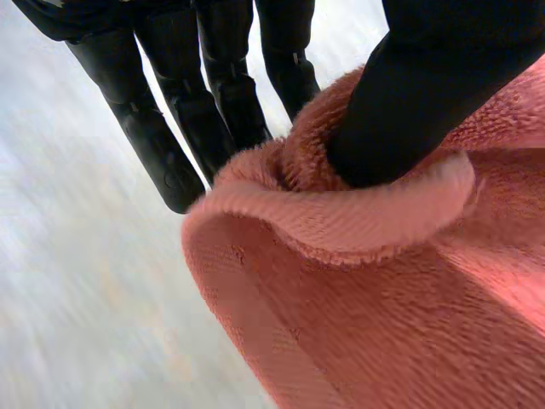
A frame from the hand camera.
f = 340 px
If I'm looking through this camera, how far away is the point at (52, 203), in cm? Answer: 54.4 centimeters
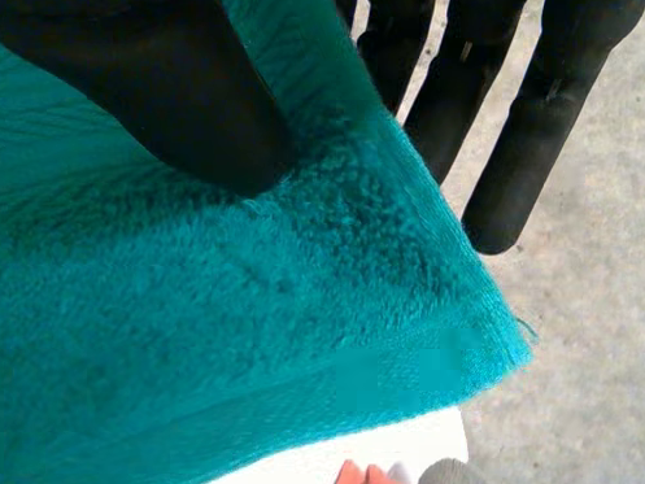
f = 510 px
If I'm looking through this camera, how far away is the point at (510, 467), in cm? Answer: 55.8 centimeters
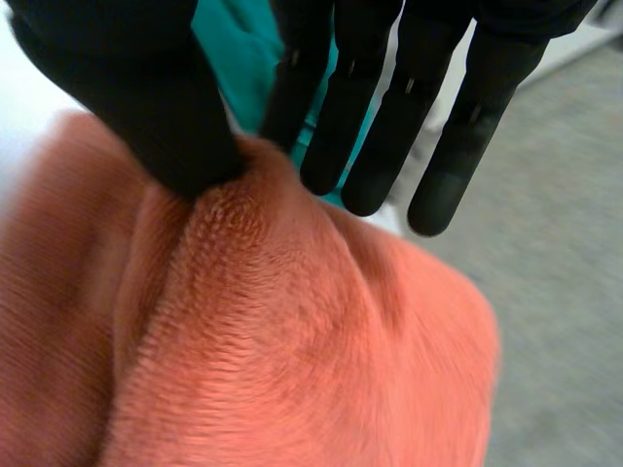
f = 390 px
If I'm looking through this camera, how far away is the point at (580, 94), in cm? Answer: 71.0 centimeters
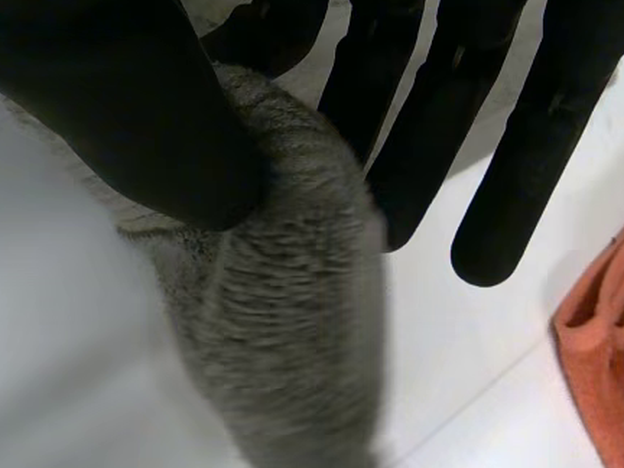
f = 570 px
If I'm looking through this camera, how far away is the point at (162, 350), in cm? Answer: 19.7 centimeters
